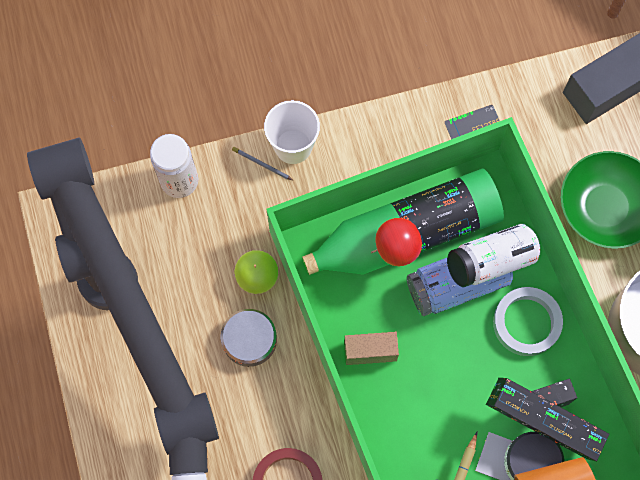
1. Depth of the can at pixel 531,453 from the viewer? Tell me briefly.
181cm or so.
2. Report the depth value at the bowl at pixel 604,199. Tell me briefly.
Maybe 196cm.
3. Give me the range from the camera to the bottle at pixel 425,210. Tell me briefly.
That's 187cm.
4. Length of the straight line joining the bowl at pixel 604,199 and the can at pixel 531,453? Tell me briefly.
approx 43cm
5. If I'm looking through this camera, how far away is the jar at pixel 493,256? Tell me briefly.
Roughly 179cm from the viewpoint.
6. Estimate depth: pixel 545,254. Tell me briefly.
Somewhere near 194cm.
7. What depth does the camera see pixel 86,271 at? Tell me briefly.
Close to 174cm.
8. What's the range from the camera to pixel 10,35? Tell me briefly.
It's roughly 300cm from the lens.
